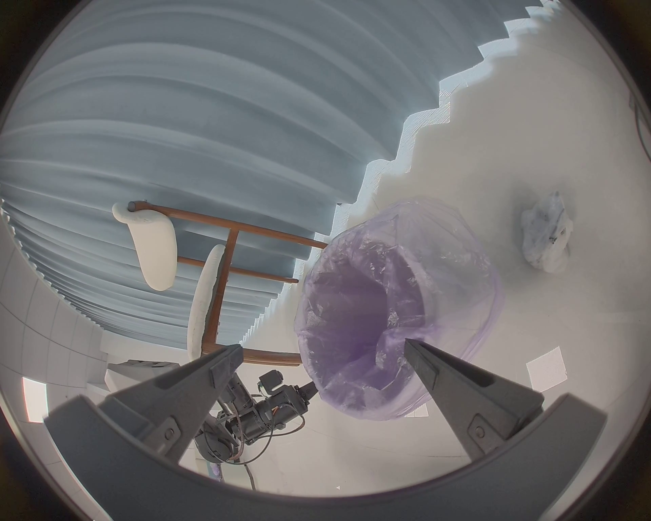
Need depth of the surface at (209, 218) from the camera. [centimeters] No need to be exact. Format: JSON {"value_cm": 49}
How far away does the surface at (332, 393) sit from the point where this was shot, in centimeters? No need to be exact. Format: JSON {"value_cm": 19}
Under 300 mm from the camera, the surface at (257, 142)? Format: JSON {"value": false}
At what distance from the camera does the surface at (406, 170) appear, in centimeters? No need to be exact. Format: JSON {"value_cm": 47}
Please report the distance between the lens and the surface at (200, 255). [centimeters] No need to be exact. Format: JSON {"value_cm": 71}
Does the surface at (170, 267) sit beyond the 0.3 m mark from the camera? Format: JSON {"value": true}
